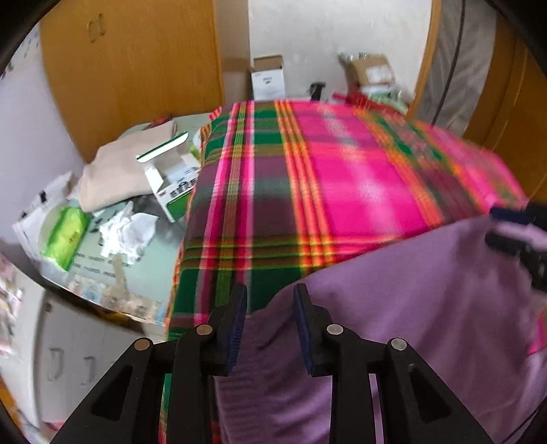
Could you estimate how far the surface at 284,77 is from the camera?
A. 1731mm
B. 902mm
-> B. 902mm
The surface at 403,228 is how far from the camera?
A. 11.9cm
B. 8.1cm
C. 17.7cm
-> C. 17.7cm
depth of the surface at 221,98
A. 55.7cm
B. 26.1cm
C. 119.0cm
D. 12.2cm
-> A. 55.7cm
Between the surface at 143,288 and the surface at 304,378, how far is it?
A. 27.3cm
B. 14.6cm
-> A. 27.3cm
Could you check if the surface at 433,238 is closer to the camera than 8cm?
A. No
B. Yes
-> A. No
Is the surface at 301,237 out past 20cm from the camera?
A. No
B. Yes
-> A. No
